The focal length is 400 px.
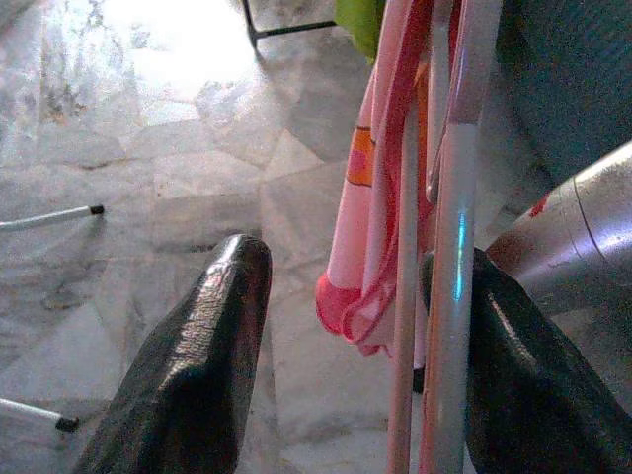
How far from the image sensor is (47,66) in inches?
50.13

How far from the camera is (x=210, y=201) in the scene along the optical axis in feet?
3.14

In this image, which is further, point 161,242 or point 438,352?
point 161,242

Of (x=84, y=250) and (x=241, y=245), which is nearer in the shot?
(x=241, y=245)

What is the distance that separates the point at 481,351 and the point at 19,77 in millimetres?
1621

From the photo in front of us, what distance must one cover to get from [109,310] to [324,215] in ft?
1.66

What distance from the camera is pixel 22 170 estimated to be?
1.06 metres

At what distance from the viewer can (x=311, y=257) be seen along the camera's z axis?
0.86 m

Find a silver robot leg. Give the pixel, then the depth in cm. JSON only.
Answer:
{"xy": [568, 238], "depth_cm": 29.0}

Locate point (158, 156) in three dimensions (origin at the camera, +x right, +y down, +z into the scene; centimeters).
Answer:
(-41.8, -20.7, 104.3)

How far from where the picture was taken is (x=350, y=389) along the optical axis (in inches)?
28.84

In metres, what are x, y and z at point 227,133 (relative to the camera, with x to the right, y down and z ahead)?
(-0.242, -0.271, 1.065)

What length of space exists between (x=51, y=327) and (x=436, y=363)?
988 mm

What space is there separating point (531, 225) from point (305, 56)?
105.2cm

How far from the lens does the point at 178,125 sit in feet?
3.59

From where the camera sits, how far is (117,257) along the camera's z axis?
904 millimetres

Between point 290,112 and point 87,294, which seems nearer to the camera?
point 87,294

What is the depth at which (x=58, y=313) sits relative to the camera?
2.807 ft

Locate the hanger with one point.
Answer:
(455,238)
